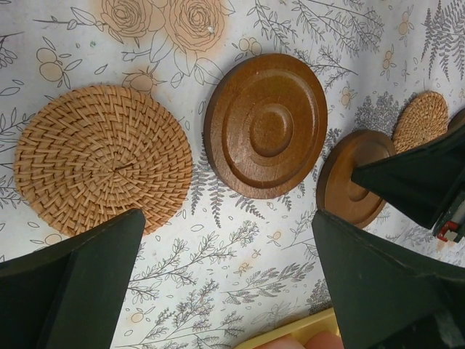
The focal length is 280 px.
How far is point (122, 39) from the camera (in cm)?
15.8
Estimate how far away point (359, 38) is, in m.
0.244
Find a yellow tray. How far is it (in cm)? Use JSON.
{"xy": [304, 329], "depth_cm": 32.1}
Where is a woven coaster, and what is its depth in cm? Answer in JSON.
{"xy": [104, 152], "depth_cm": 16.4}
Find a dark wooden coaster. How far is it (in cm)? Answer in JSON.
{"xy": [265, 125], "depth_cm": 21.6}
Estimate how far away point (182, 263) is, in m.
0.220
